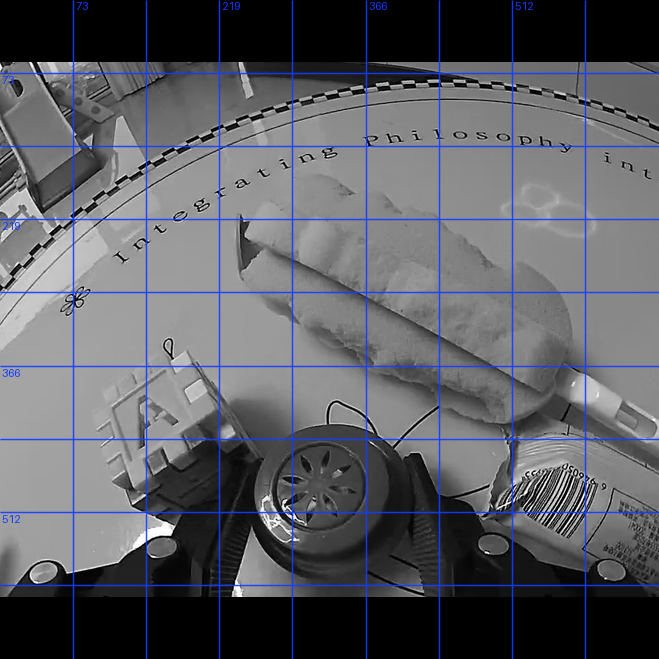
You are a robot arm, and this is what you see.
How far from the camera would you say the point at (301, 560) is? 3.6 in.
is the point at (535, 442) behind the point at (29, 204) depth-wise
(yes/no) No.
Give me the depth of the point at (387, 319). 4.7 in.
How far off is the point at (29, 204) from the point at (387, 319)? 88.1 in.
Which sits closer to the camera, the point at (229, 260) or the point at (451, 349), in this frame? The point at (451, 349).
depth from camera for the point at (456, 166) 9.1 in.
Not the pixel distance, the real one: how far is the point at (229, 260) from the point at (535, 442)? 6.6 in.
